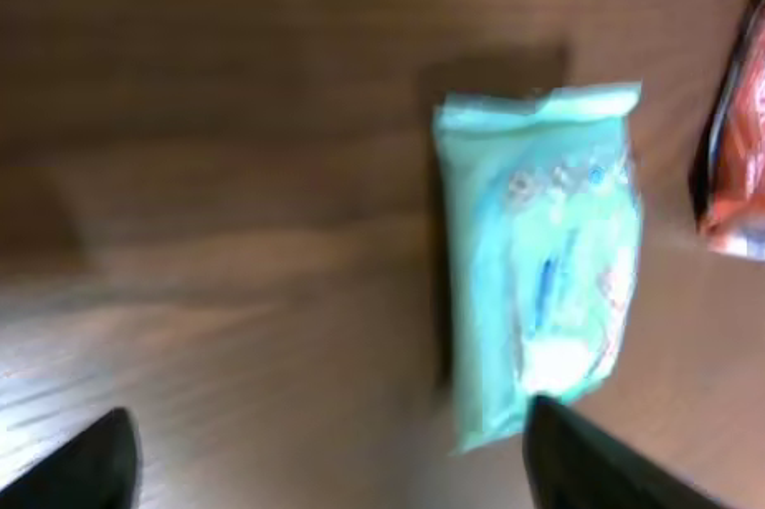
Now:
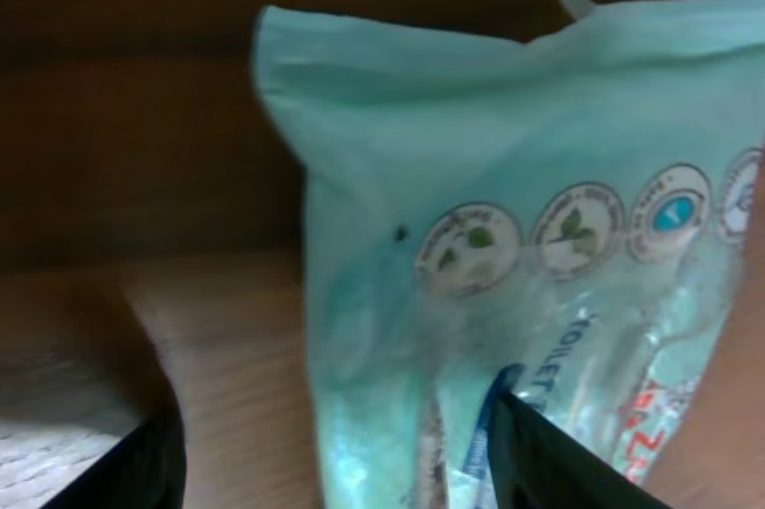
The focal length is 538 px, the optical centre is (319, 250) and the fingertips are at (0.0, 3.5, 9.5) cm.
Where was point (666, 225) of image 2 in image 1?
[594, 181]
